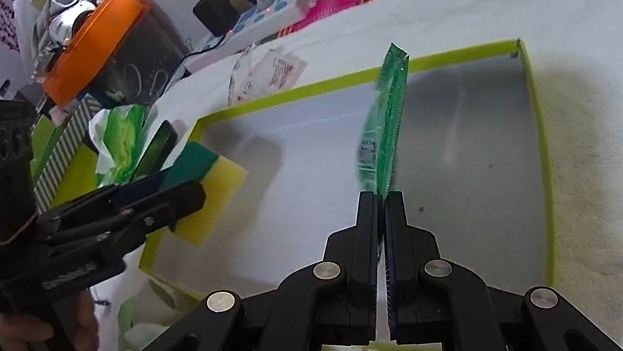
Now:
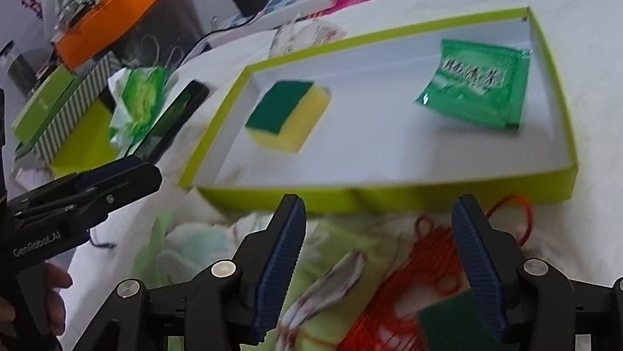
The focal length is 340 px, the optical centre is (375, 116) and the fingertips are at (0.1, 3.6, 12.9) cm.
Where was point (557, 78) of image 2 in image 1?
[547, 156]
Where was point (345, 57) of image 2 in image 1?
[295, 106]
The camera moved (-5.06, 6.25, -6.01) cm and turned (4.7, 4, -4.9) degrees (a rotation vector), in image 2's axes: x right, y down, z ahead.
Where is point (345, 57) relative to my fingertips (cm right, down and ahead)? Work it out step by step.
Match in image 1: (295, 106)
Lens distortion: small
Corrected for the turn = (295, 106) rotated by (-4.7, -4, 4.9) degrees = (269, 126)
Parallax in x = 269 - 345 = -76 px
Pixels from centre = 269 - 375 = -106 px
Depth = (focal length * move right - pixels from centre * move ahead) / parallax = (340 * (-5.06) - (-106) * (-6.01)) / (-76) = (-1720.4 - 637.06) / (-76) = -2357.46 / (-76) = 31.0 cm
Right of the camera: about -2.9 cm
Down from the camera: about -5.5 cm
From the fingertips = (right, down, depth) - fingertips = (-2.9, -5.5, 31.0) - (0.1, 3.6, 12.9) = (-3.0, -9.1, 18.1) cm
Would closing now pinch that exact spot? no
